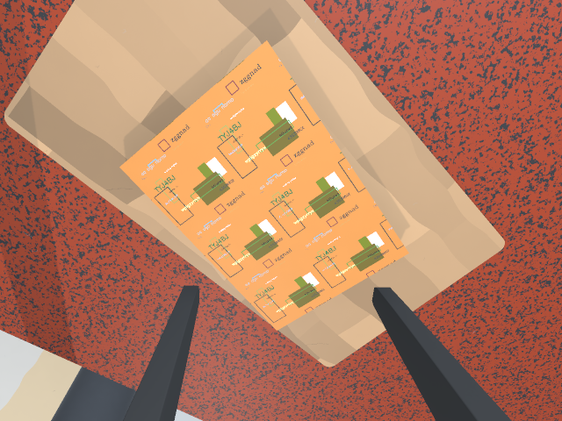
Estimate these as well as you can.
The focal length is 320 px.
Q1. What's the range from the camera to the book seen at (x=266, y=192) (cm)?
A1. 25.4 cm.

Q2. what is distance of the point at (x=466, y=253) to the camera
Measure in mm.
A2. 314 mm.

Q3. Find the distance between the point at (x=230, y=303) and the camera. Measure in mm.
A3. 312 mm.

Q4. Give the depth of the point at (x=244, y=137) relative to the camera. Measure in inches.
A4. 9.3 in.

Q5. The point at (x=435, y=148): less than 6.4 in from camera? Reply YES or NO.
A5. NO.

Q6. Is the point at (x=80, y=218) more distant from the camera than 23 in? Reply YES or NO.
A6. NO.

